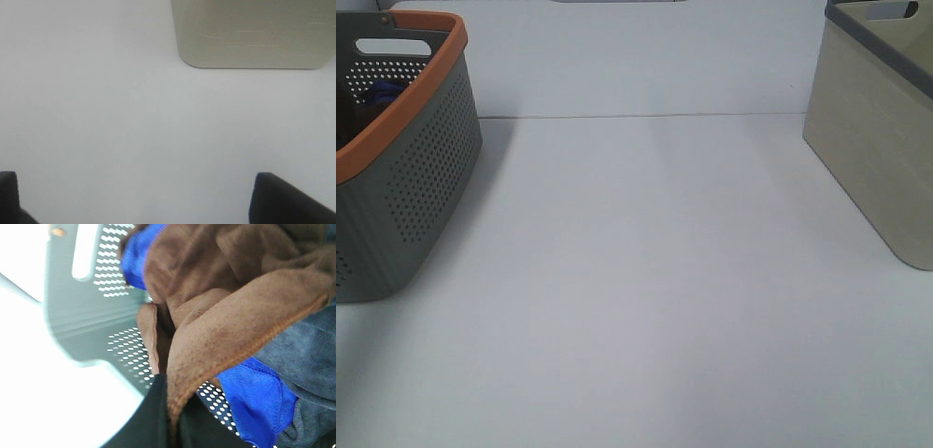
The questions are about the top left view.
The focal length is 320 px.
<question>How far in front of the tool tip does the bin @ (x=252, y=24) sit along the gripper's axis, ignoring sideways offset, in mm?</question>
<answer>approx. 254 mm</answer>
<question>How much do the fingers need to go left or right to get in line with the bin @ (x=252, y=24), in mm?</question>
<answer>130 mm right</answer>
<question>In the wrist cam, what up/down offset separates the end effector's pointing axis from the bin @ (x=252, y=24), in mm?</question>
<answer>33 mm up</answer>
